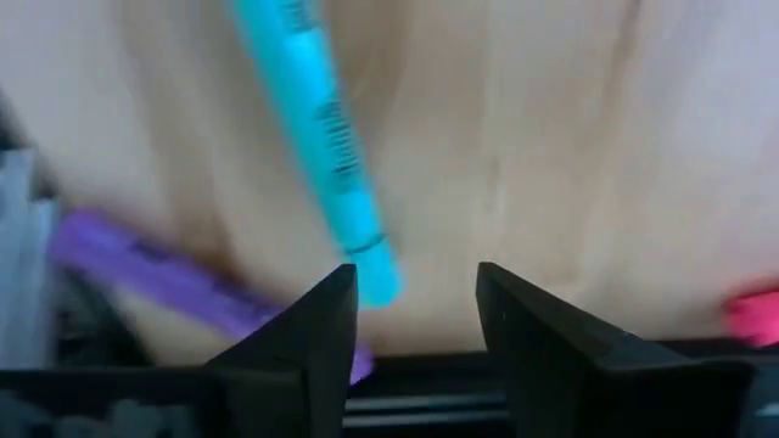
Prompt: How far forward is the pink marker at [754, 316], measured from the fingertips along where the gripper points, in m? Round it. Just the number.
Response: 0.03

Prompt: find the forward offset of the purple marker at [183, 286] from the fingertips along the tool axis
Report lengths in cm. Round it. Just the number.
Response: 2

